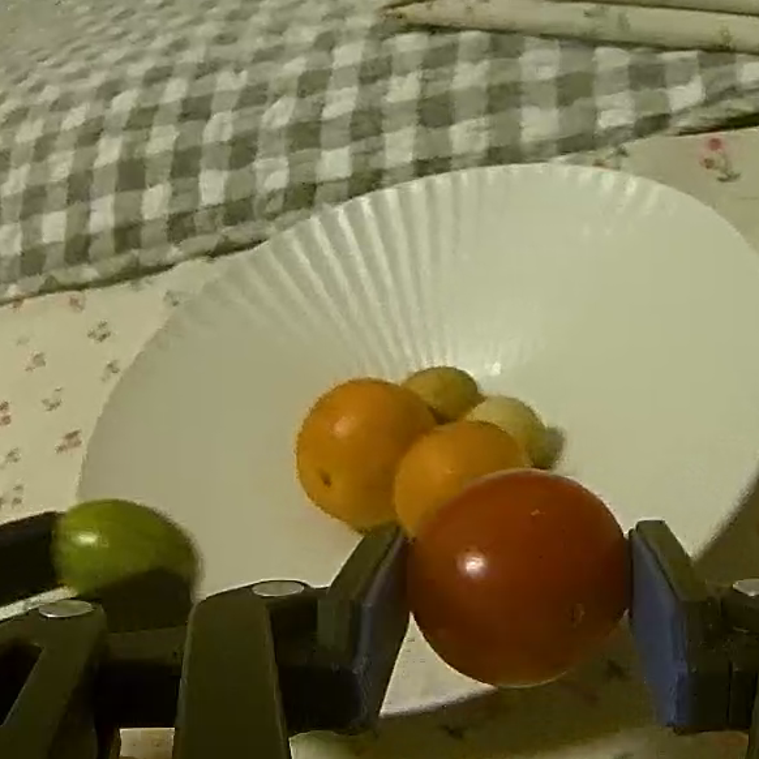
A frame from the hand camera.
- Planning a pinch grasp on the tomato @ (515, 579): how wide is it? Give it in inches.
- Somewhere near 1.2 inches.
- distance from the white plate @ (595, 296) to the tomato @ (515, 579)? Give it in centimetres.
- Roughly 19.2 centimetres.
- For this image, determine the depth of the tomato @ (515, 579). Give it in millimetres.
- Approximately 124 millimetres.
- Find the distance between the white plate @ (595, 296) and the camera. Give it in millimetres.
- Its depth is about 311 millimetres.
